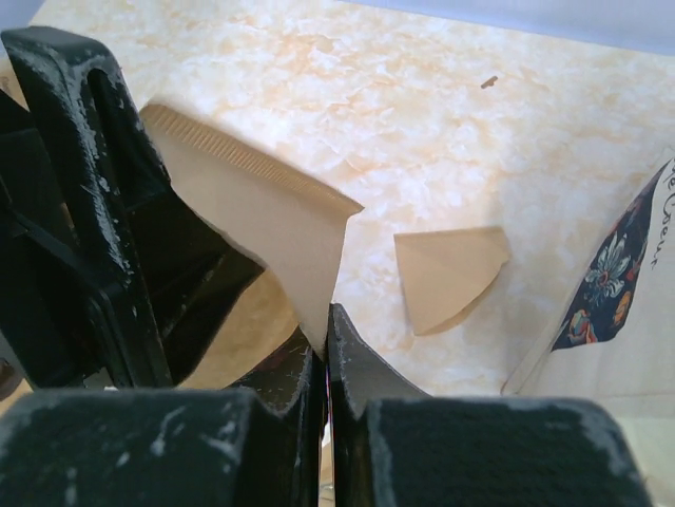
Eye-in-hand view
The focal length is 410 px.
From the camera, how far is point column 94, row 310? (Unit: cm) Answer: 10.6 centimeters.
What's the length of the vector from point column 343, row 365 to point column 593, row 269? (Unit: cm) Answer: 36.8 centimeters or so.
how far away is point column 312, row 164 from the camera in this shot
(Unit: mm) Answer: Around 494 millimeters.
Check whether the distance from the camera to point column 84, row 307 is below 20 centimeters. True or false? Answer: True.
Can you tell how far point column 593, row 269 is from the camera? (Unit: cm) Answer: Approximately 37.4 centimeters.
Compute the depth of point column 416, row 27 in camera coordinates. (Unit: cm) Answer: About 54.8 centimeters.
